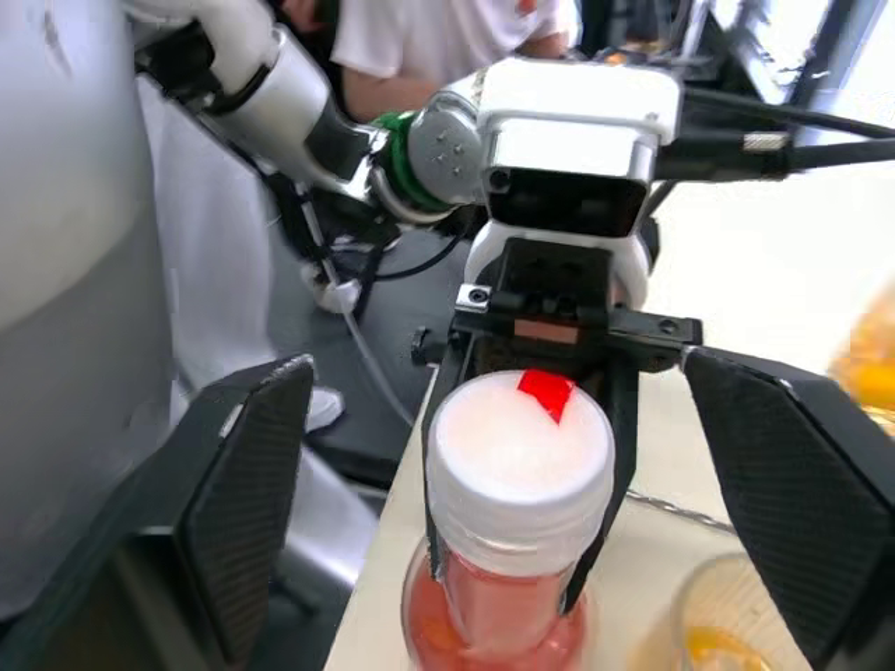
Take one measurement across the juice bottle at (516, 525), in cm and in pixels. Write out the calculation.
Real size ~ 3.0 cm
Endpoints: (432, 515), (594, 536)
Size in the image = sqrt((594 - 432)**2 + (536 - 515)**2) = 163 px
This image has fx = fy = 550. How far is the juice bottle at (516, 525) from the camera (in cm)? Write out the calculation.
Depth = focal length * real size / size in the image = 550 * 3.0 / 163 = 10.1 cm
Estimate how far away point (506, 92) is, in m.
0.123
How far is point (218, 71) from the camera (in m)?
0.278
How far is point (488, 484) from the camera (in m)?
0.092
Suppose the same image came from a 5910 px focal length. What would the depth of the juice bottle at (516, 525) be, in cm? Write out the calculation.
Depth = focal length * real size / size in the image = 5910 * 3.0 / 163 = 108.8 cm
